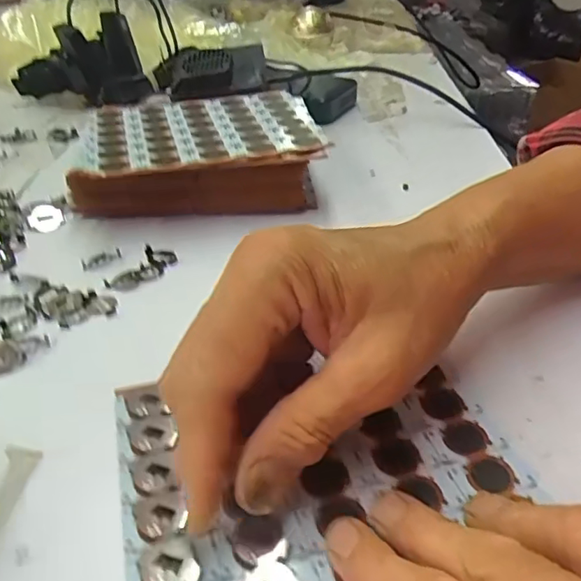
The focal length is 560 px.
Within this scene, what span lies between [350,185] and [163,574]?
0.30 m

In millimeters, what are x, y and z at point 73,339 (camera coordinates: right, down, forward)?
(-109, 24, 282)

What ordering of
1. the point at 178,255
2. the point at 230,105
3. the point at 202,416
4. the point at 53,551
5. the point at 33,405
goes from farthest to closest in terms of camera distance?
1. the point at 230,105
2. the point at 178,255
3. the point at 33,405
4. the point at 53,551
5. the point at 202,416

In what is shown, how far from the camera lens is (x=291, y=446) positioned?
7.13 inches

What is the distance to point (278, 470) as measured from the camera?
185 mm

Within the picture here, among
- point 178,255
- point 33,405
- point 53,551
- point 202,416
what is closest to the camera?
point 202,416

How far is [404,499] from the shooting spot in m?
0.20

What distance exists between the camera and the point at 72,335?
284 mm

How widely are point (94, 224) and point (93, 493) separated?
0.678 ft

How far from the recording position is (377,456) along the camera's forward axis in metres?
0.22

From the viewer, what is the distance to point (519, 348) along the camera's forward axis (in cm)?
27.1

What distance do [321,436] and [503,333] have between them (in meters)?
0.14

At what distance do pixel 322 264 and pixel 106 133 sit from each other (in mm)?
259

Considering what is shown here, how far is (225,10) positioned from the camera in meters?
0.70

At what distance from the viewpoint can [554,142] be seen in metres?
0.29

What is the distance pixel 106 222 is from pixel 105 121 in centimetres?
7.6

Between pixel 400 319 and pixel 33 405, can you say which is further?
pixel 33 405

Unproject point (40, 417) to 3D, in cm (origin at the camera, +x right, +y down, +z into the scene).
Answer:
(-10.7, 5.5, 24.2)

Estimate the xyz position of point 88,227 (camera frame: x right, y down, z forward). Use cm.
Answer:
(-13.4, -4.2, 36.9)

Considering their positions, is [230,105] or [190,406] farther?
[230,105]

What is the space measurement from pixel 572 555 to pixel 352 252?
10.6 cm

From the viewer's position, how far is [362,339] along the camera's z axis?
18.2 centimetres

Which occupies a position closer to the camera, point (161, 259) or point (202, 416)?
point (202, 416)
